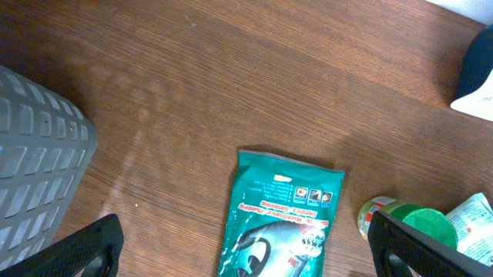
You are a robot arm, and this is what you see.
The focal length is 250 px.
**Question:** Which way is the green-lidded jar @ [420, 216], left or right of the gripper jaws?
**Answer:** Right

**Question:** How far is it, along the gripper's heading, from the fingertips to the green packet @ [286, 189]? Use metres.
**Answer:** About 0.182 metres

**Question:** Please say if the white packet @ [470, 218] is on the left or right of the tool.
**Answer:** Right

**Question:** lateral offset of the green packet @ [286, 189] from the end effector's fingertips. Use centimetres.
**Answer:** Right: 5.0 centimetres

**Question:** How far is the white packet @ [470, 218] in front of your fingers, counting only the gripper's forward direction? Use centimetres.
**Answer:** About 17.0 centimetres

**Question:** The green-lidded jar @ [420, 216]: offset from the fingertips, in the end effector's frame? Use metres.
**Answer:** Right: 0.179 metres; down: 0.113 metres; forward: 0.125 metres

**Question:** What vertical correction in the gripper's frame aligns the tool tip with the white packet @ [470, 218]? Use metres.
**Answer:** Down: 0.158 metres

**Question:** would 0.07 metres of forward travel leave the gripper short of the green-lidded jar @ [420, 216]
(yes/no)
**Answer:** Yes

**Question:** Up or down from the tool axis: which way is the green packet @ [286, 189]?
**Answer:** Down

